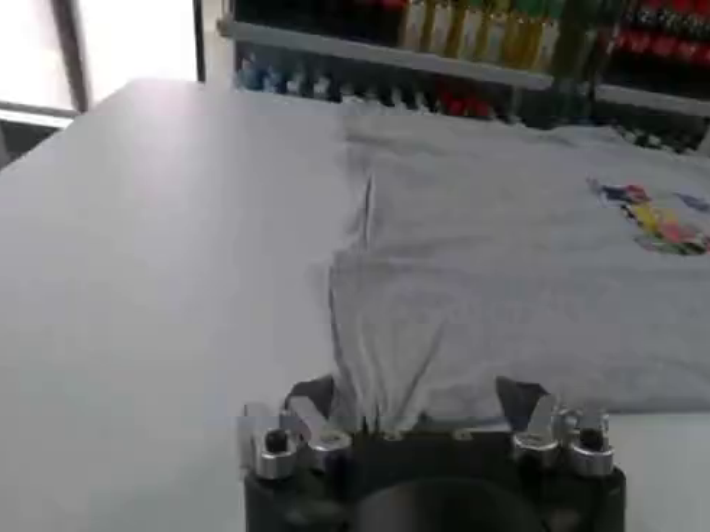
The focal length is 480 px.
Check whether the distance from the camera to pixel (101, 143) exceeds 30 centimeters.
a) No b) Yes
b
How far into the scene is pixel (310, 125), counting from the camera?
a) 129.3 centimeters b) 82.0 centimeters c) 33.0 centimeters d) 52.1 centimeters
d
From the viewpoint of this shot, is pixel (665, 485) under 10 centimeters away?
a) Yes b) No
b
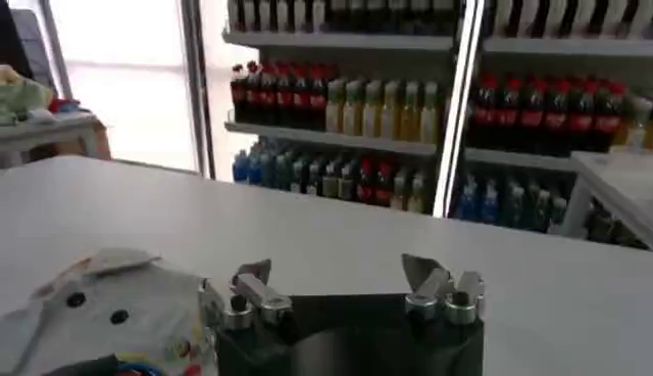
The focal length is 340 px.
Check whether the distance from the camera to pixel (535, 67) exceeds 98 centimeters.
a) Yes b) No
a
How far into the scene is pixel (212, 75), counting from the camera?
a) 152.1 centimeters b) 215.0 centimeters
b
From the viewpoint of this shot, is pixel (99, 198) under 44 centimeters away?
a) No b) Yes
a
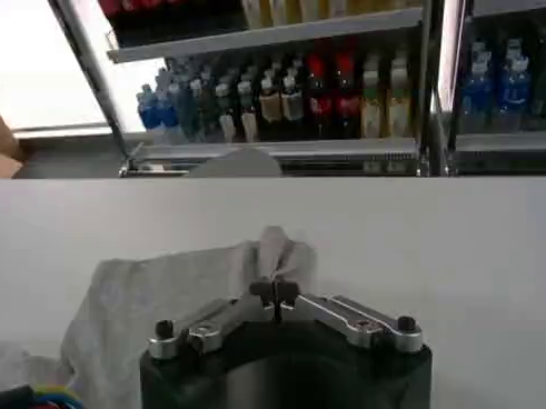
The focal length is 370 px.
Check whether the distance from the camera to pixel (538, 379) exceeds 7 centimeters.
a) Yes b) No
a
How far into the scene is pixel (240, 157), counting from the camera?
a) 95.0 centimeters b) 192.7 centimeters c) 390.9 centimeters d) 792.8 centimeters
a
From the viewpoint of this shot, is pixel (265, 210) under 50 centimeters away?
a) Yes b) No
a
